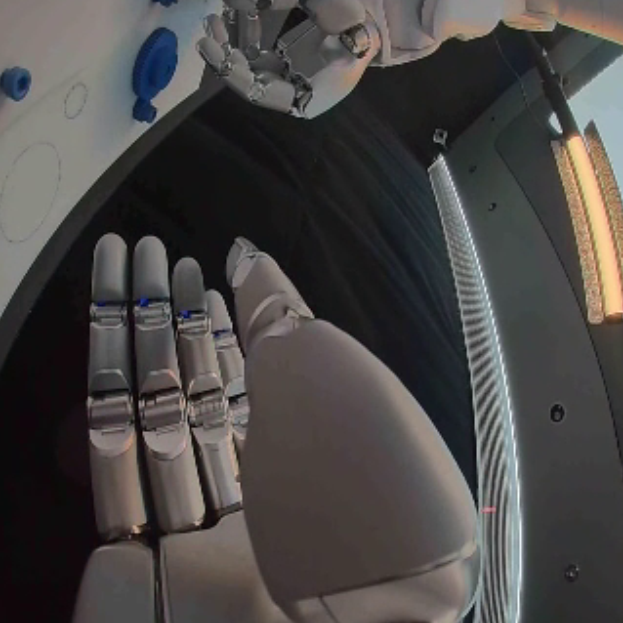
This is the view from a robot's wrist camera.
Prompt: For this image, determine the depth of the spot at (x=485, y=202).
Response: 86.6 inches.

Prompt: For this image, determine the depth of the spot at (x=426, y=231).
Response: 84.4 inches.

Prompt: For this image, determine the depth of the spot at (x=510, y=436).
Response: 53.2 inches.

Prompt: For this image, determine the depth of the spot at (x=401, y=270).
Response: 57.0 inches.

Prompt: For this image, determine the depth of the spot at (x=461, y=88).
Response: 96.7 inches.

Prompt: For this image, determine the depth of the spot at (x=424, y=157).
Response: 121.9 inches.

